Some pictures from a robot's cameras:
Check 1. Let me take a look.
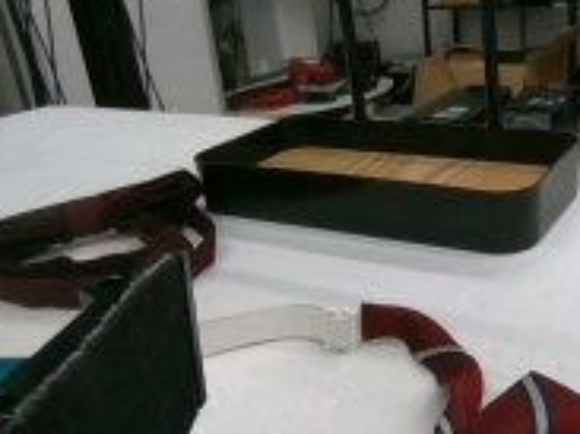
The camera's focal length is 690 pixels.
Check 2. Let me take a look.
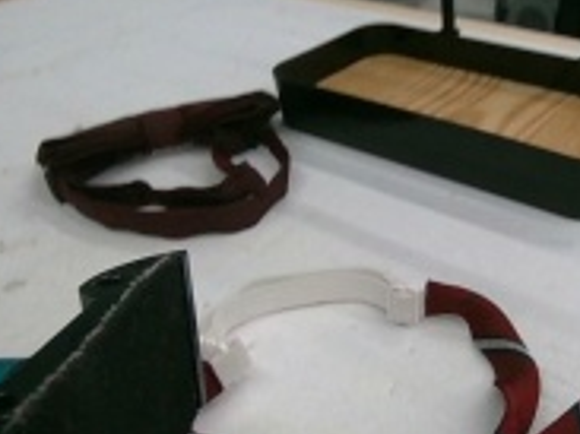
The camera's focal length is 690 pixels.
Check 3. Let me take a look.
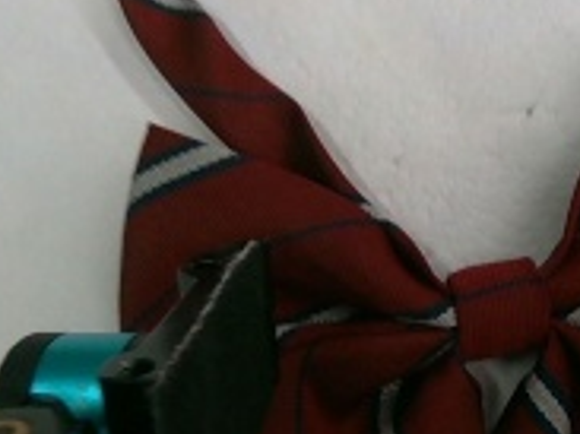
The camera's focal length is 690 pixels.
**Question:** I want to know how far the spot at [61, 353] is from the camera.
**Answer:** 76 millimetres

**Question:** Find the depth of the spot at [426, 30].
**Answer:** 140 millimetres

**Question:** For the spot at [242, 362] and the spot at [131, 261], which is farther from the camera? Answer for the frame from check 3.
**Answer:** The spot at [131, 261]

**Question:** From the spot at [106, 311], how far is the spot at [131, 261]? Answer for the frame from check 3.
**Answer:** 33 millimetres

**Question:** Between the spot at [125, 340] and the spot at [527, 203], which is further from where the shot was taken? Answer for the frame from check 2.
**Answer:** The spot at [527, 203]

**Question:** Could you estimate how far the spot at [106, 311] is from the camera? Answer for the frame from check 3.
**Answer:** 137 millimetres

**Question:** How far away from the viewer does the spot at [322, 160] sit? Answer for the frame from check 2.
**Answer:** 351 millimetres

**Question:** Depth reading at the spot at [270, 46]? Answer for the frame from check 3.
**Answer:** 145 millimetres

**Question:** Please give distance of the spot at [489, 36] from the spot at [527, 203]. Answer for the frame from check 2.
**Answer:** 236 millimetres

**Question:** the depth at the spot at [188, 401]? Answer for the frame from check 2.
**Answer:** 96 millimetres

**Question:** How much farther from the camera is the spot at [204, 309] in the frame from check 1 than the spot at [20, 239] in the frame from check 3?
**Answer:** 148 millimetres

